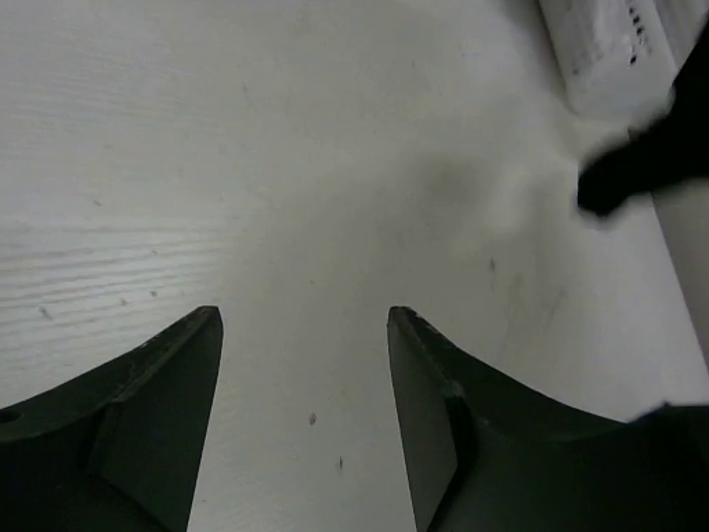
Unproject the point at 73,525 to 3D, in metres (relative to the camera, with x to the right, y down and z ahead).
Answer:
(-0.035, 0.032, 0.064)

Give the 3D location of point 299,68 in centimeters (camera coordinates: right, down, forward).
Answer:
(-3.3, -11.9, 32.0)

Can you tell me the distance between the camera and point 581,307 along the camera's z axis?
482 mm

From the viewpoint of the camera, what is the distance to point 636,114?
0.610 meters

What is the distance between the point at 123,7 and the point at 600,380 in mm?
450

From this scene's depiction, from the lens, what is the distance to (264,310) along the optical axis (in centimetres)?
26.2

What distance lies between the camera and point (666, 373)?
0.573 metres

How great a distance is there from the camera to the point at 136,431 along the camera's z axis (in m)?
0.085

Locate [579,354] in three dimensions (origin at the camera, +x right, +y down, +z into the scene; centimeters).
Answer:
(18.7, 7.3, 46.1)

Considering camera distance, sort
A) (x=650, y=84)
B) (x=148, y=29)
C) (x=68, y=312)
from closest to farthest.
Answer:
1. (x=68, y=312)
2. (x=148, y=29)
3. (x=650, y=84)

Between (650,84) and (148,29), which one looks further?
(650,84)

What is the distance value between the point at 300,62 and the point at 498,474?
0.302m

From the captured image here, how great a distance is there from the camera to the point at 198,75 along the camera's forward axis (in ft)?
0.882

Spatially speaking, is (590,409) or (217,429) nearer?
(217,429)

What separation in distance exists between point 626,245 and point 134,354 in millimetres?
590

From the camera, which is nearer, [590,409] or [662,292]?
[590,409]

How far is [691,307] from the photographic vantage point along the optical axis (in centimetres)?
70.0

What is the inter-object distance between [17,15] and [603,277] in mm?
505

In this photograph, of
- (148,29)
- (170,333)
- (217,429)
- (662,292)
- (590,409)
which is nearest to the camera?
(170,333)

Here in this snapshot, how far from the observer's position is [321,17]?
1.130 feet

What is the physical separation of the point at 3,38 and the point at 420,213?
0.249 m

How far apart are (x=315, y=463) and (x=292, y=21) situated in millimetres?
255

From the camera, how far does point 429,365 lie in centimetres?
9.9
